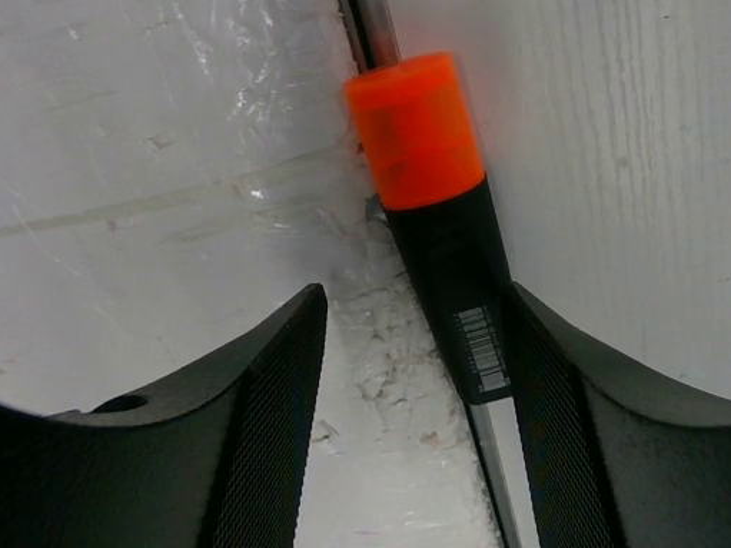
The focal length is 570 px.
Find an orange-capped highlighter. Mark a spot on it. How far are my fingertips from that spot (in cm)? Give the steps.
Where the fingertips would meet: pixel (413, 281), depth: about 14.9 cm
Orange-capped highlighter: pixel (409, 110), depth: about 12.3 cm
Forward = object depth - fingertip depth = 12.3 - 14.9 = -2.6 cm
Right of the fingertips: about -0.1 cm
Down from the fingertips: about -4.0 cm
Total distance = sqrt(forward^2 + right^2 + down^2) = sqrt((-2.6)^2 + (-0.1)^2 + (-4.0)^2) = 4.8 cm
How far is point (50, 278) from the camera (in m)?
0.163
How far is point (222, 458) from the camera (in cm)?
6.8
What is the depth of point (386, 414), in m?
0.182
